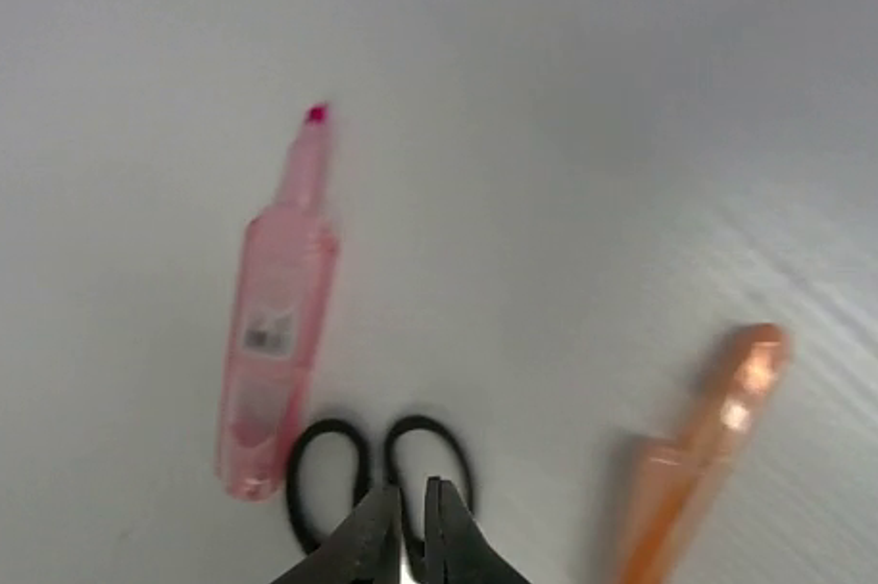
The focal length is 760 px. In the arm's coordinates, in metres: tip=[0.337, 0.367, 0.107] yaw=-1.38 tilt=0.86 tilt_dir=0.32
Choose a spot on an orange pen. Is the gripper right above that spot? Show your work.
Orange pen: pixel (696, 463)
Spot straight below the gripper: (462, 458)
Gap right in the image ≈ 0.065 m
Gap up in the image ≈ 0.000 m
Image right, in the arm's axes = (cos(yaw), sin(yaw)) = (cos(-1.38), sin(-1.38)) = (0.190, -0.982)
Image up, in the arm's axes = (-sin(yaw), cos(yaw)) = (0.982, 0.190)
Move = gap right * image right + gap up * image up = 0.065 * (0.190, -0.982) + 0.000 * (0.982, 0.190) = (0.012, -0.064) m
New position = tip + move = (0.337, 0.367) + (0.012, -0.064) = (0.349, 0.303) m
Distance to move = sqrt(0.012^2 + (-0.064)^2) = 0.065 m
Lined up (within 0.02 m)? 0.065 >= 0.02, so no
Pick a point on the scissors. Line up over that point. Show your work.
Scissors: pixel (396, 438)
Spot straight below the gripper: (462, 458)
Gap right in the image ≈ -0.019 m
Gap up in the image ≈ 0.006 m
Image right, in the arm's axes = (cos(yaw), sin(yaw)) = (cos(-1.38), sin(-1.38)) = (0.190, -0.982)
Image up, in the arm's axes = (-sin(yaw), cos(yaw)) = (0.982, 0.190)
Move = gap right * image right + gap up * image up = -0.019 * (0.190, -0.982) + 0.006 * (0.982, 0.190) = (0.002, 0.020) m
New position = tip + move = (0.337, 0.367) + (0.002, 0.020) = (0.339, 0.387) m
Distance to move = sqrt(0.002^2 + 0.020^2) = 0.02010 m
Lined up before moving (within 0.02 m)? 0.02010 >= 0.02, so no
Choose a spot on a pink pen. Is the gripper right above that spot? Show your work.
Pink pen: pixel (277, 329)
Spot straight below the gripper: (462, 458)
Gap right in the image ≈ -0.052 m
Gap up in the image ≈ 0.038 m
Image right, in the arm's axes = (cos(yaw), sin(yaw)) = (cos(-1.38), sin(-1.38)) = (0.190, -0.982)
Image up, in the arm's axes = (-sin(yaw), cos(yaw)) = (0.982, 0.190)
Move = gap right * image right + gap up * image up = -0.052 * (0.190, -0.982) + 0.038 * (0.982, 0.190) = (0.027, 0.058) m
New position = tip + move = (0.337, 0.367) + (0.027, 0.058) = (0.364, 0.425) m
Distance to move = sqrt(0.027^2 + 0.058^2) = 0.064 m
Lined up (within 0.02 m)? 0.064 >= 0.02, so no
